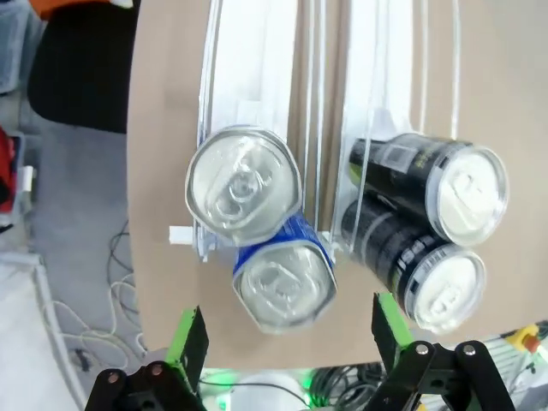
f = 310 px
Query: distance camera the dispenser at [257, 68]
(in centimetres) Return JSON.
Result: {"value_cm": 24.2}
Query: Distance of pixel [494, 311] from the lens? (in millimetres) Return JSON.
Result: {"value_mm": 371}
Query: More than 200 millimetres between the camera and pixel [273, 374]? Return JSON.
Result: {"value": true}
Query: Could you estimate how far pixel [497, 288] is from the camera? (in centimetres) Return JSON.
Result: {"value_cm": 35.9}
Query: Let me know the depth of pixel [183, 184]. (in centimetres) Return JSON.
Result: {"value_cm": 26.6}
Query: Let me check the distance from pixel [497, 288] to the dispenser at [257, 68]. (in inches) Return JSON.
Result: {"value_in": 16.4}
